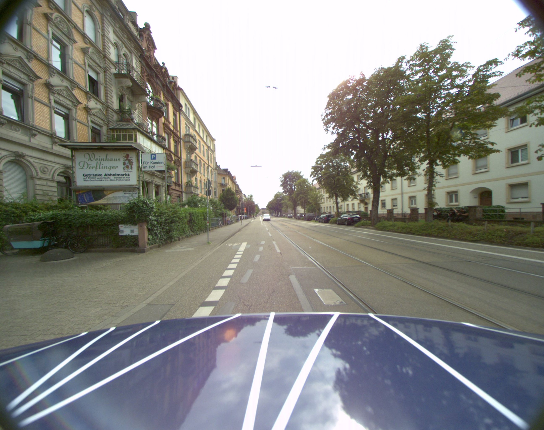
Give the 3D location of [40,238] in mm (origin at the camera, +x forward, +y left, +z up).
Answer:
(7116, 8673, -800)

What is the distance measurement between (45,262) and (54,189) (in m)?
6.41

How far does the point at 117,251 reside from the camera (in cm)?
786

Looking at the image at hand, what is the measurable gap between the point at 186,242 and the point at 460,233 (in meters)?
15.4

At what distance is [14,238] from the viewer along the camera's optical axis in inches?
277

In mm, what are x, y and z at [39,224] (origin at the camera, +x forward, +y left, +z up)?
(7597, 9298, -300)

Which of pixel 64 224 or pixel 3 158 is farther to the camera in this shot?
pixel 3 158

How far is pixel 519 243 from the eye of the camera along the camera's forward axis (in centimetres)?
765

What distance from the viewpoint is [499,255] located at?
6761 mm

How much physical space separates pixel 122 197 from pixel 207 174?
33256 mm

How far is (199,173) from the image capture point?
35.1 metres

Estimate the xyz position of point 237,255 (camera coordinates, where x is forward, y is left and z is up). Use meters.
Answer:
(8.00, 1.50, -1.62)

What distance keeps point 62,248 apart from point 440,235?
1809 cm

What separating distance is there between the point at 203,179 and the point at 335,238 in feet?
102

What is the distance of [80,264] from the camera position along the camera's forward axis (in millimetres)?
6600

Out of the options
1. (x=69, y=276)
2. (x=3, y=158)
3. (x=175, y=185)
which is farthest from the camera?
(x=175, y=185)

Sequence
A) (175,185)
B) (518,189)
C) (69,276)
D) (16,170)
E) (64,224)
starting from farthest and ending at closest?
1. (175,185)
2. (518,189)
3. (16,170)
4. (64,224)
5. (69,276)

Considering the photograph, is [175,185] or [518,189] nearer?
[518,189]

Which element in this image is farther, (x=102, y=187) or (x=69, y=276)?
(x=102, y=187)

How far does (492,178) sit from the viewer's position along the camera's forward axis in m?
17.4

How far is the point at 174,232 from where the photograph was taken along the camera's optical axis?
10639mm

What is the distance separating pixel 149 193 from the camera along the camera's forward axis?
1579 centimetres

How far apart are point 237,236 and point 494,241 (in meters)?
15.0
